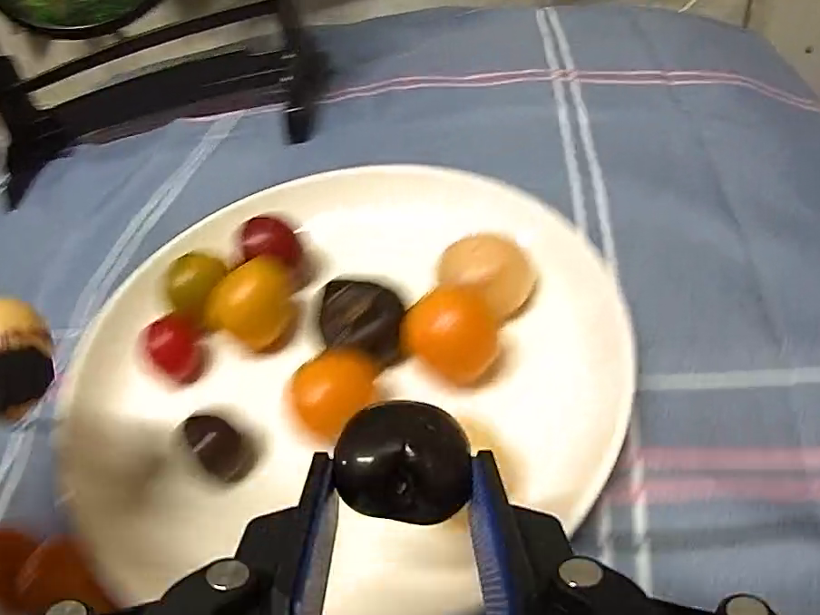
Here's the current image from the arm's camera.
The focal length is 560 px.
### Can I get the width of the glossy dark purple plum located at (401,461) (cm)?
3.0 centimetres

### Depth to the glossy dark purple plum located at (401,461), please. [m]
0.115 metres

